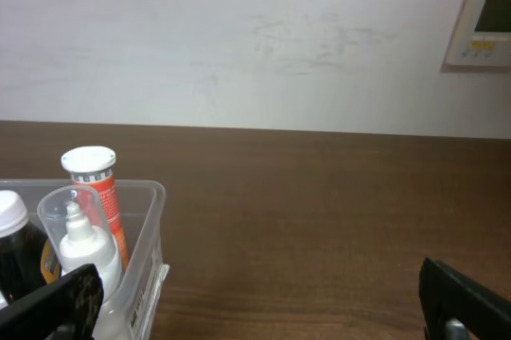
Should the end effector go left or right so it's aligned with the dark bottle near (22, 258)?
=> left
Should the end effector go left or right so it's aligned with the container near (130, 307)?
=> left
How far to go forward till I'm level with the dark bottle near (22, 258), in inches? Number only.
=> 4
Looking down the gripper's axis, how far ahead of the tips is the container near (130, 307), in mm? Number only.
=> 57
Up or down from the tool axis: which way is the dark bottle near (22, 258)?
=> down
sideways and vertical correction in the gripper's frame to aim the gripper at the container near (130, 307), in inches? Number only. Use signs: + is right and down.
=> -3, 3
